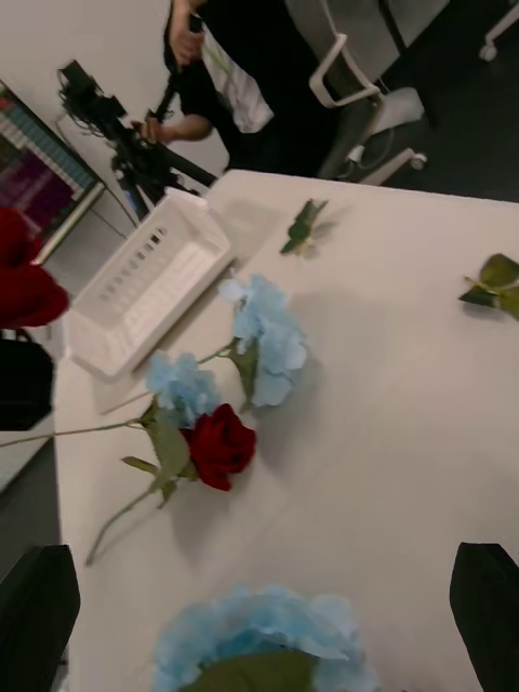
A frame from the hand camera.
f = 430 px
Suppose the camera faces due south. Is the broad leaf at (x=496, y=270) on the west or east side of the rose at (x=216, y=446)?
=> West
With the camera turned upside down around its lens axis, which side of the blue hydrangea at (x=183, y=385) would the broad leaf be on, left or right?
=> Left
